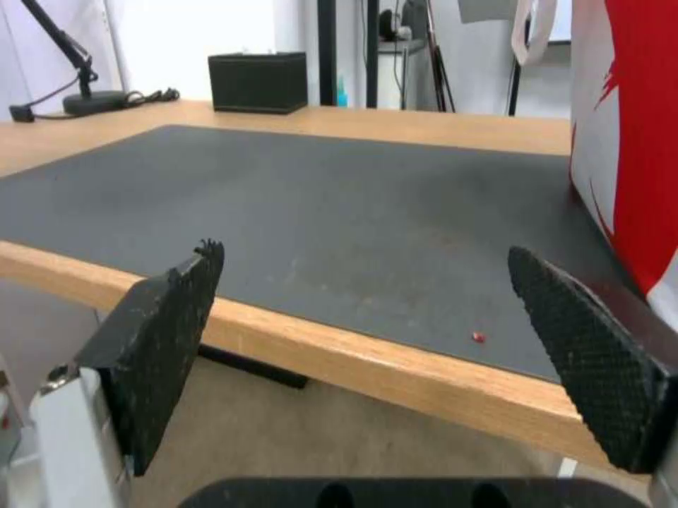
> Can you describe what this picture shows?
Two dark gripper fingers face a wooden table with a dark grey mat on it, with a red and white bag at the right and a black box and a black stand toward the back.
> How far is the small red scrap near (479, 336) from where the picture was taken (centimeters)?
24.1 centimetres.
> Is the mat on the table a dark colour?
Yes, the mat is dark grey.
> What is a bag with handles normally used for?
Carrying things.
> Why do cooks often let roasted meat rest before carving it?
Resting helps the meat keep its juices when it is cut.
